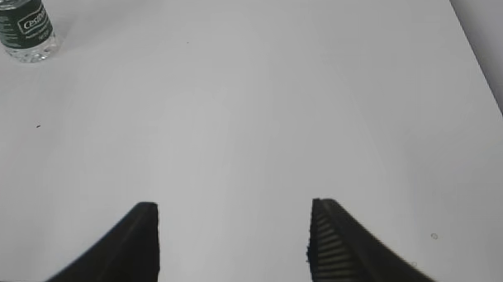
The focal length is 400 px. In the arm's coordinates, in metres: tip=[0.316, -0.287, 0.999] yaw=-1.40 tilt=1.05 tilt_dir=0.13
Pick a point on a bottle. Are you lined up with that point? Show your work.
Bottle: pixel (20, 13)
Where the gripper would land if lowered straight down: below the image
Offset right in the image ≈ -0.215 m
Offset up in the image ≈ 0.330 m
Image right, in the arm's axes = (cos(yaw), sin(yaw)) = (cos(-1.40), sin(-1.40)) = (0.170, -0.985)
Image up, in the arm's axes = (-sin(yaw), cos(yaw)) = (0.985, 0.170)
Move = offset right × image right + offset up × image up = -0.215 × (0.170, -0.985) + 0.330 × (0.985, 0.170) = (0.288, 0.268) m
New position = tip + move = (0.316, -0.287) + (0.288, 0.268) = (0.604, -0.019) m
Distance to move = √(0.288² + 0.268²) = 0.393 m
Lined up (within 0.02 m)? 0.393 ≥ 0.02, so no
